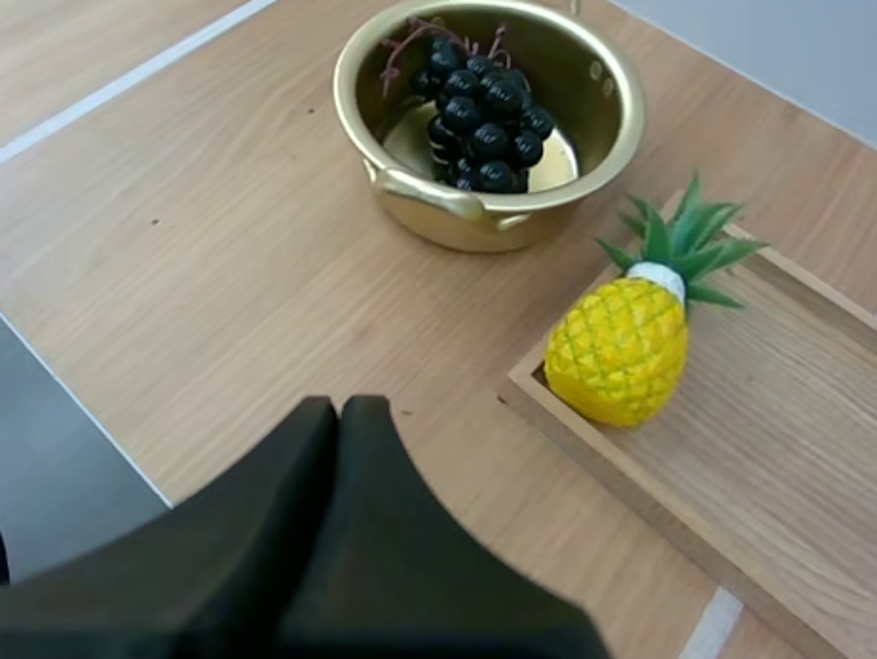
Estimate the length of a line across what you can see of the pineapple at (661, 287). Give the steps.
Physical span: about 11.8 cm
Opposite edges: (577, 408), (719, 204)
Apparent span = sqrt((719 - 577)^2 + (408 - 204)^2) = 249 px
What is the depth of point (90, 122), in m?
0.457
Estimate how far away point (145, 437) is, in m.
0.343
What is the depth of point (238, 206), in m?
0.425
